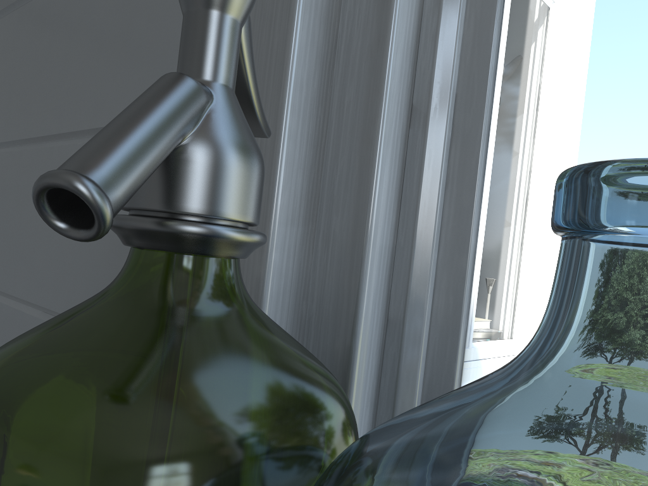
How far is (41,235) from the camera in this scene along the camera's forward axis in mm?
488

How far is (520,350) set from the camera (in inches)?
10.4

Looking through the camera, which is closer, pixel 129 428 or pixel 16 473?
pixel 16 473

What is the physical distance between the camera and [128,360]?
340 cm

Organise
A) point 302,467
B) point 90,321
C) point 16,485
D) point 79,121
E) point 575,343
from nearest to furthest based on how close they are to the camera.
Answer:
point 79,121, point 90,321, point 16,485, point 302,467, point 575,343

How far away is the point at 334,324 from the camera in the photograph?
0.28m

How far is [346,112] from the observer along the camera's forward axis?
0.29 metres

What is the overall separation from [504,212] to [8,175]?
19.4 inches

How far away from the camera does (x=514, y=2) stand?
0.28 meters

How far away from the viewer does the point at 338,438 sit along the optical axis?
108 inches

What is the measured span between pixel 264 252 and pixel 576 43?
0.17 m

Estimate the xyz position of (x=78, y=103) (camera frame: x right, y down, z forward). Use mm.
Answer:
(-200, -122, 458)

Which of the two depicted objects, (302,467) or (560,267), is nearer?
(560,267)

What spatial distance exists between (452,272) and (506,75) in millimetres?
102

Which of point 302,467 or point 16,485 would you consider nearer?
point 16,485

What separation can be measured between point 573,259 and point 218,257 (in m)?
2.20

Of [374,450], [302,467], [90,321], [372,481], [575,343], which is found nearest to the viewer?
[90,321]

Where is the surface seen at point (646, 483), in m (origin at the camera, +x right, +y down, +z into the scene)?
(3.67, 2.62, 6.38)

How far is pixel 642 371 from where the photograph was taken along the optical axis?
6.83 m

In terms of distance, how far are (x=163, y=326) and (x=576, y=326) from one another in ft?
17.2

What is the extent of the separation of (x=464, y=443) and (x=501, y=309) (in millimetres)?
6619

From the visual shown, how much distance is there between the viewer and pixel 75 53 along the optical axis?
0.47m

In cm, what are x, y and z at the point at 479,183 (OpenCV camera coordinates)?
(8, -3, 28)
